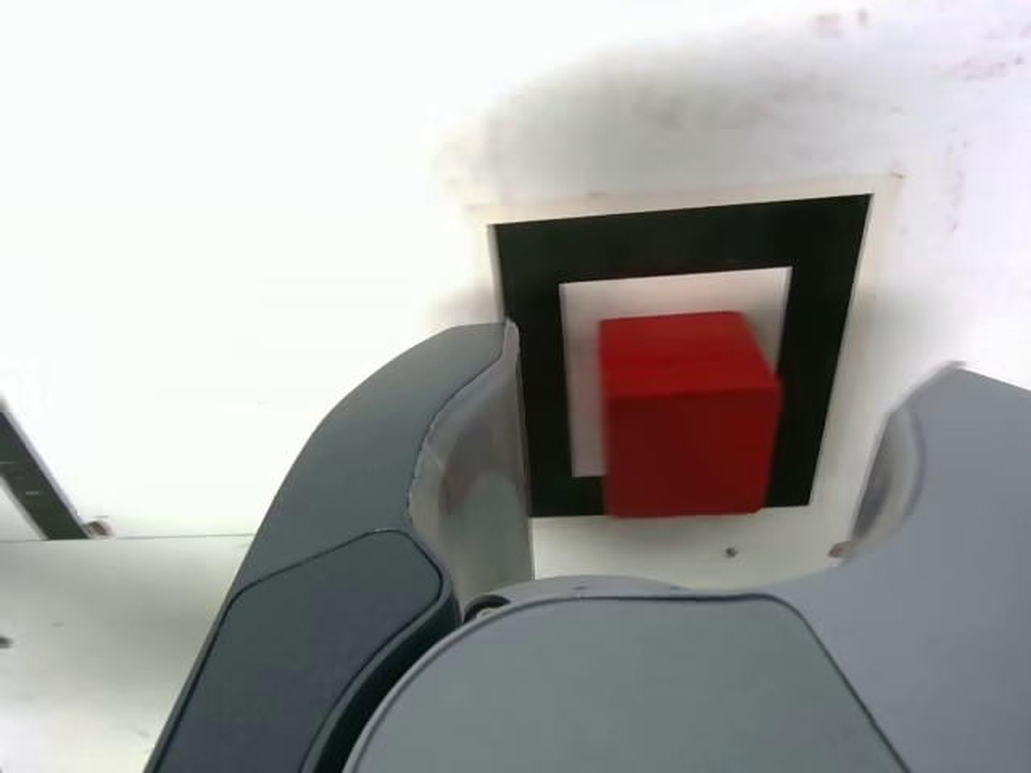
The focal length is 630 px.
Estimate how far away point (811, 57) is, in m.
0.142
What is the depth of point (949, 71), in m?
0.142
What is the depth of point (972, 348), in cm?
17.9
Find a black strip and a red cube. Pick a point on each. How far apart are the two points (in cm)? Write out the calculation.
Black strip: pixel (23, 474), depth ≈ 22.4 cm
Red cube: pixel (688, 385), depth ≈ 14.9 cm
Gap in the image plane ≈ 22.0 cm
Depth gap = 22.4 - 14.9 = 7.5 cm
Total distance = sqrt(gap in the image plane^2 + depth gap^2) = sqrt(22.0^2 + 7.5^2) = 23.2 cm
